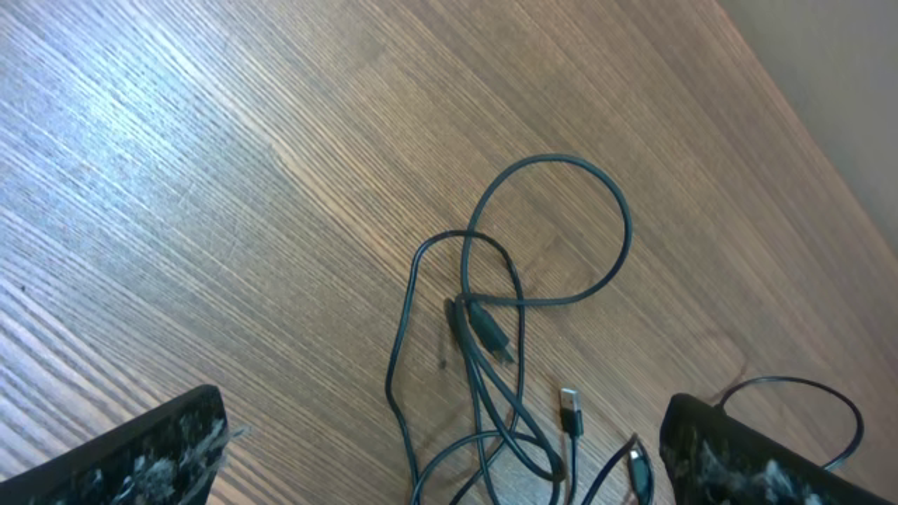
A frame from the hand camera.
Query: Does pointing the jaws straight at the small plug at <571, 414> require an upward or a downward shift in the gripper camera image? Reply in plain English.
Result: Down, toward the small plug at <571, 414>.
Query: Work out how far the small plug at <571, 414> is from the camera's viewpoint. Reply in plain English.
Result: Somewhere near 30.3 cm.
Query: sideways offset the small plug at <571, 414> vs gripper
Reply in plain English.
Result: That's 8.2 cm right.
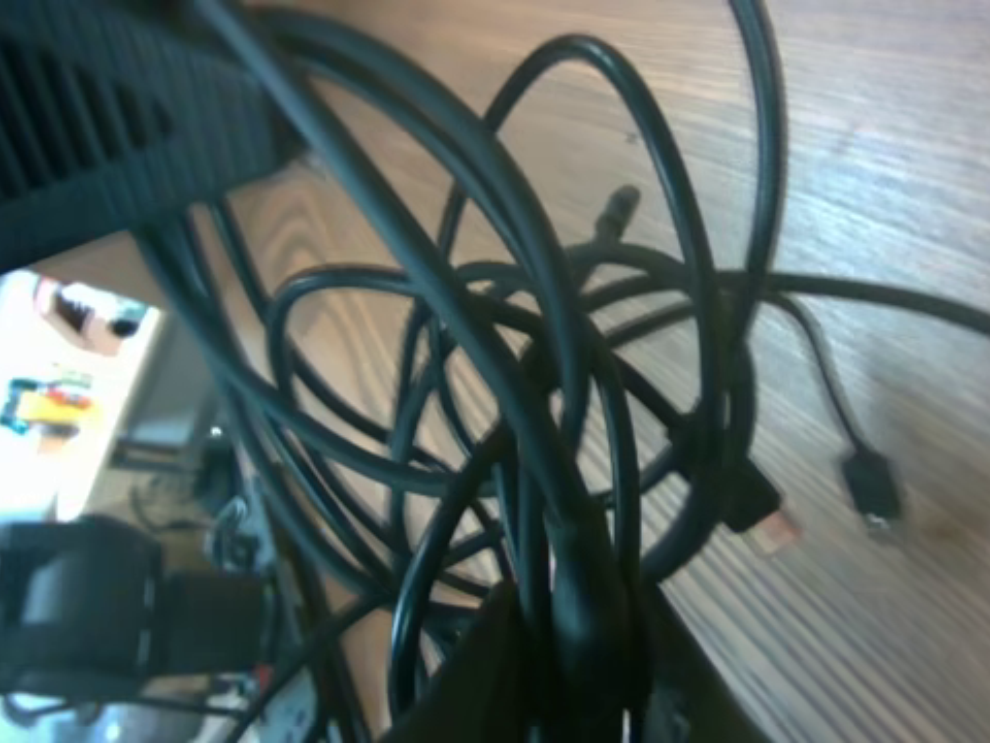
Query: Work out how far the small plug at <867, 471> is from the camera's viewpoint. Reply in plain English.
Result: Somewhere near 19.8 cm.
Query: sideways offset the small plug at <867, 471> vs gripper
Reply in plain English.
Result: That's 8.4 cm right.
